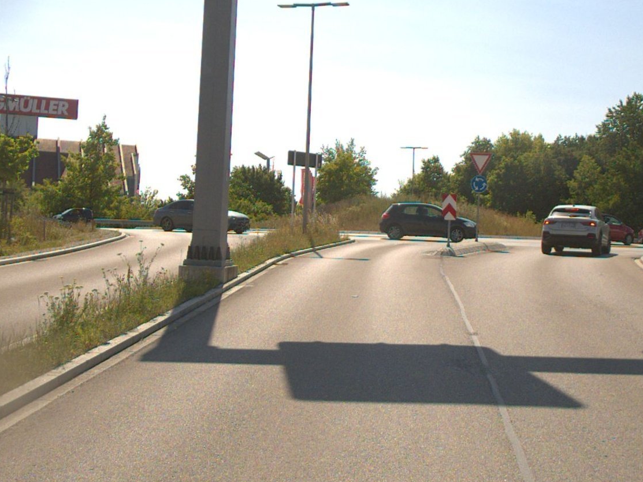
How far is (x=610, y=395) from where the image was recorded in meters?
7.59

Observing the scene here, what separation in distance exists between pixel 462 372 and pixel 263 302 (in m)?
5.92

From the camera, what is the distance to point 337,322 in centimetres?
1186

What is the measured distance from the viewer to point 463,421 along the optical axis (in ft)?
21.8

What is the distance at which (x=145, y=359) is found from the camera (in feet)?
29.7

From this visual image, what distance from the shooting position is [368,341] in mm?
10324

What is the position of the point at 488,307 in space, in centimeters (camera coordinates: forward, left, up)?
(1359, -242, -92)

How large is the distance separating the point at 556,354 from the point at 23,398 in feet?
17.4

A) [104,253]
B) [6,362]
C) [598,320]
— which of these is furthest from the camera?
[104,253]

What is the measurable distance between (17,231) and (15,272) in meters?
10.2

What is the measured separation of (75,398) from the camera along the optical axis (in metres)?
7.24

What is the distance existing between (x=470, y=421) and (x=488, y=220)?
1991 inches

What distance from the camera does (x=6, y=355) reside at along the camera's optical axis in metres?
8.01

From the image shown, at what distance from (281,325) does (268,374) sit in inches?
124

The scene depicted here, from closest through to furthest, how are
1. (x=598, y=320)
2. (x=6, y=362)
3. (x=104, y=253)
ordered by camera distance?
(x=6, y=362), (x=598, y=320), (x=104, y=253)

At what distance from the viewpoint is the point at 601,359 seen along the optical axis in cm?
936

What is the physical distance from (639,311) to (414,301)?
330 cm

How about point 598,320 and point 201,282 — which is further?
point 201,282

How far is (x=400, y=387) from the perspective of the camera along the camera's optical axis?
308 inches

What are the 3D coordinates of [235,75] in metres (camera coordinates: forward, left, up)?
(17.07, 1.59, 2.90)

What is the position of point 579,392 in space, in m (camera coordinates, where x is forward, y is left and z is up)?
(7.67, -2.10, -1.18)

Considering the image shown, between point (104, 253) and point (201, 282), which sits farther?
point (104, 253)

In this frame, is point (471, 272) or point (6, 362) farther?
point (471, 272)
